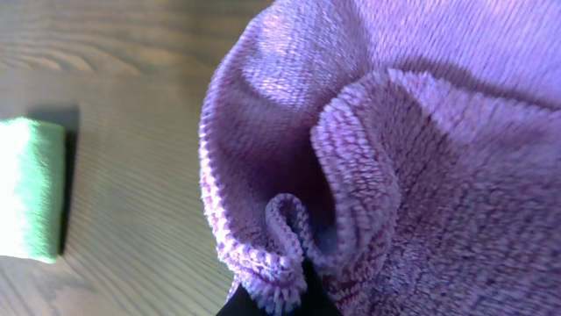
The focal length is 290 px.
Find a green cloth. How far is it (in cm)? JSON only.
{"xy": [31, 139], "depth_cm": 23.3}
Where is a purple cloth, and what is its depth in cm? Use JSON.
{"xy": [380, 130], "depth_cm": 10.6}
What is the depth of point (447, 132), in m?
0.11
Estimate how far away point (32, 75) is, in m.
0.32
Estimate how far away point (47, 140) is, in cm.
24.5
